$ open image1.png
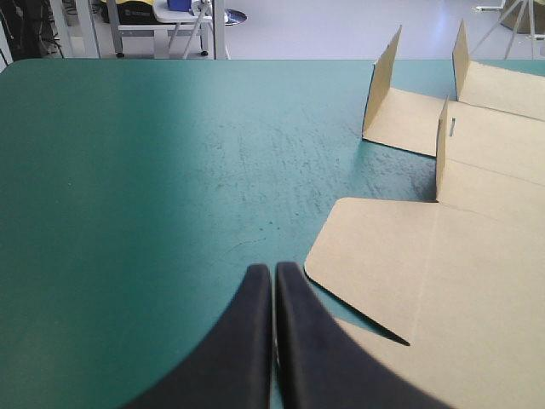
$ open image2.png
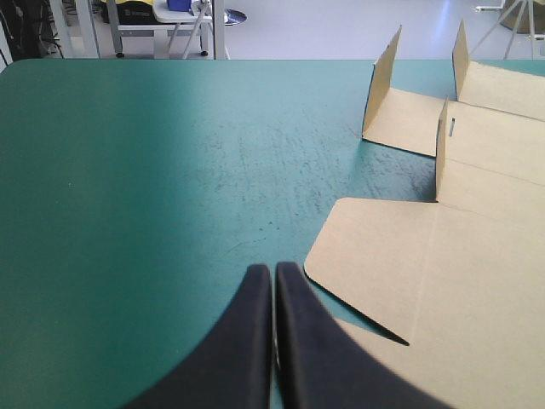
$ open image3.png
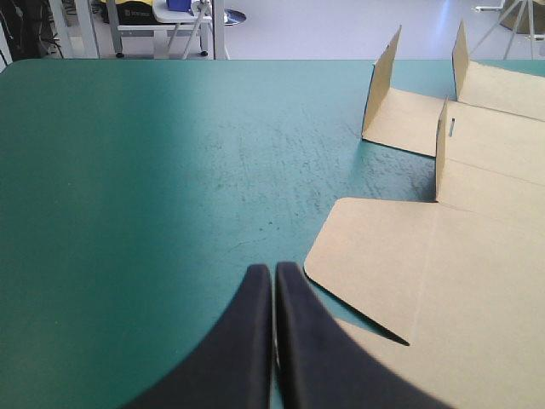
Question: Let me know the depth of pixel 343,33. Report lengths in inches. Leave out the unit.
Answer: 124.9

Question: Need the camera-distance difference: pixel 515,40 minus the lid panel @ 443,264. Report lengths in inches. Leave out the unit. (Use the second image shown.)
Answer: 103.1

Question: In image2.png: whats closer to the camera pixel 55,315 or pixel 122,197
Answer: pixel 55,315

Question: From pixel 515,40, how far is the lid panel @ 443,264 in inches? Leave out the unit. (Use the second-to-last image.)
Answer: 127.7

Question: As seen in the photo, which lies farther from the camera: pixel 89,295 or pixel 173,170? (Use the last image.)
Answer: pixel 173,170

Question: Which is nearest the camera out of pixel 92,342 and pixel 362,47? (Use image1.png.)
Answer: pixel 92,342

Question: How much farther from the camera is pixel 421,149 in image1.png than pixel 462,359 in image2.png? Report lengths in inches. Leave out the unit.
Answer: 9.0

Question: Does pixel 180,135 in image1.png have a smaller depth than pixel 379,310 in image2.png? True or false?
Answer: false

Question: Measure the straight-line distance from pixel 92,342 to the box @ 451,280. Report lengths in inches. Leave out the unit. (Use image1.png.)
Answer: 11.5

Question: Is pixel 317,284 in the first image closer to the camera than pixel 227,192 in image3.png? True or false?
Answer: true

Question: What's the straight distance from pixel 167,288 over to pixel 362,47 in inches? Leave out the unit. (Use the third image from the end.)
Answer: 114.2

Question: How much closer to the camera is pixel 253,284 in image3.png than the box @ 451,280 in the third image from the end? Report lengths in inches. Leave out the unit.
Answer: 10.4

